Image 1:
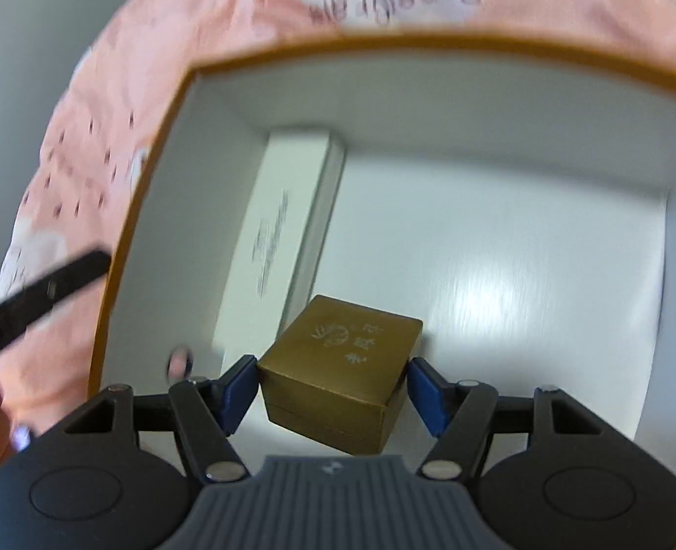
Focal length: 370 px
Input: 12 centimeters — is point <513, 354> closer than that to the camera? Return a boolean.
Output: false
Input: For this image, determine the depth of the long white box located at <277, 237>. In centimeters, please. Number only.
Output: 22.9
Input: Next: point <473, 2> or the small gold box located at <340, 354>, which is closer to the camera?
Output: small gold box located at <340, 354>
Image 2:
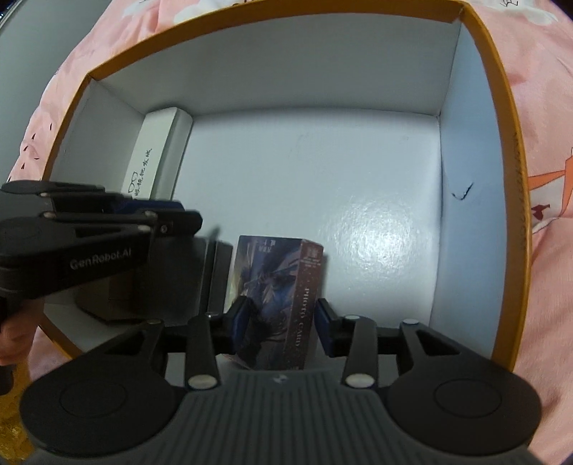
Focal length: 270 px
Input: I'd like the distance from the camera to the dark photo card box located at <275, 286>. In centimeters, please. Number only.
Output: 12.8
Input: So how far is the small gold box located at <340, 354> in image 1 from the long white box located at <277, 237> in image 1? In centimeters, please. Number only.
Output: 11.9
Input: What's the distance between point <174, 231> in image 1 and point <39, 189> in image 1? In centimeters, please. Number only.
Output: 35.2
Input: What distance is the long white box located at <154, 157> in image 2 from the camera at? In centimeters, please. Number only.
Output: 20.5
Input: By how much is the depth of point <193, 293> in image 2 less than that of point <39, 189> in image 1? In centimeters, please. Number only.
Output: 17.5
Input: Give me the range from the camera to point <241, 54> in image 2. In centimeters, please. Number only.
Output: 13.2
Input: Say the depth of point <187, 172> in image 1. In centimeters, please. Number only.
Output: 19.1
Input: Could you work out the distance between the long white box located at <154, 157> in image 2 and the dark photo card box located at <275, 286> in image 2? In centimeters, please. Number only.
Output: 16.7
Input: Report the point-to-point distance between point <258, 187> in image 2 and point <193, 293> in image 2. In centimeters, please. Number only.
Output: 9.3
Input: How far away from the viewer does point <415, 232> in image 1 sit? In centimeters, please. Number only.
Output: 22.0
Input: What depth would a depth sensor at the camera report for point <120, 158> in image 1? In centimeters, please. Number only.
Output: 33.7
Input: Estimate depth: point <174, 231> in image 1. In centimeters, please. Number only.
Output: 19.3
